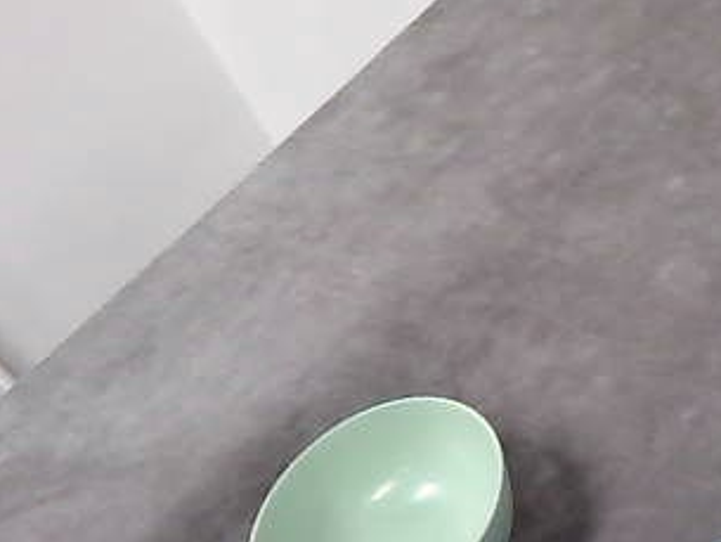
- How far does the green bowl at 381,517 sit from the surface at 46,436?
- Measured in 3D, the distance from the surface at 46,436 to the green bowl at 381,517 is 12.7 inches.
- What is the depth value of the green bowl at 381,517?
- Relative to the camera, the green bowl at 381,517 sits at a depth of 22.4 inches.
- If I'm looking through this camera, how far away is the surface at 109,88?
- The camera sees the surface at 109,88 at a depth of 61.1 inches.
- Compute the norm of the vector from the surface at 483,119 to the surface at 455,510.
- Measured point to point, the surface at 483,119 and the surface at 455,510 are 15.2 inches apart.
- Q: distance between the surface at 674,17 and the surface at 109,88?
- The distance separating the surface at 674,17 and the surface at 109,88 is roughly 37.0 inches.
